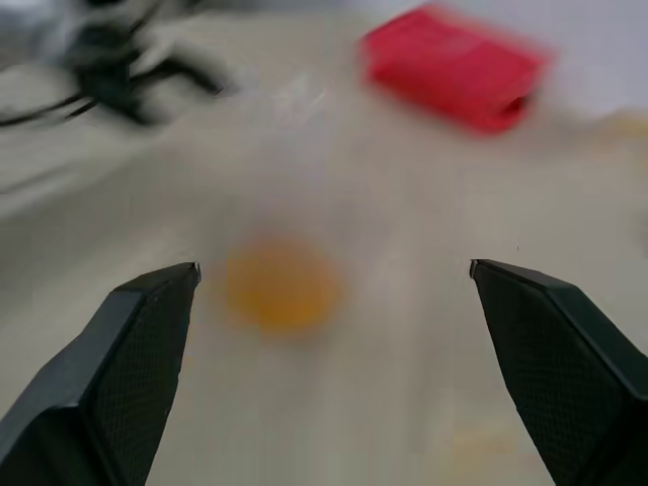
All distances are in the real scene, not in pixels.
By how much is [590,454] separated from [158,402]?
0.072 m

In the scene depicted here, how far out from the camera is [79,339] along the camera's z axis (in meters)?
0.063

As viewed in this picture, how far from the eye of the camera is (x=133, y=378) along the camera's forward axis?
2.53 inches

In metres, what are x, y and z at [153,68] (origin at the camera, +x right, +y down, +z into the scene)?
(-0.126, -0.133, 0.305)

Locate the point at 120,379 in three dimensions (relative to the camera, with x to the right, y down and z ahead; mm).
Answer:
(-30, 21, 61)

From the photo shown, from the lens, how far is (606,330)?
0.212 ft

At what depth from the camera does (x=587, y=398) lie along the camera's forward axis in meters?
0.062

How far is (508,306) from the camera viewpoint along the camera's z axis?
0.084 m

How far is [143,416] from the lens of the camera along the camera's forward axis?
6.7 cm

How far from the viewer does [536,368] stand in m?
0.074

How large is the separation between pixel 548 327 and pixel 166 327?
7.1cm

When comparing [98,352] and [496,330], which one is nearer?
[98,352]

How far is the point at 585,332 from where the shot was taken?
64 millimetres

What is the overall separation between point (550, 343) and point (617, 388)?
1.4 cm

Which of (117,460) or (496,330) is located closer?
(117,460)

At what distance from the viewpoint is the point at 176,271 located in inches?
3.64

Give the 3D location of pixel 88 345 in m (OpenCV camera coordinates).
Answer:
(-0.035, 0.016, 0.061)

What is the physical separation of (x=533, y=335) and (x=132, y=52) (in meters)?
0.311

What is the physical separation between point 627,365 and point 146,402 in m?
0.076

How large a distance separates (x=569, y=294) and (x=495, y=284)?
0.021m

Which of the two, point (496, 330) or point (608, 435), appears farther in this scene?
point (496, 330)
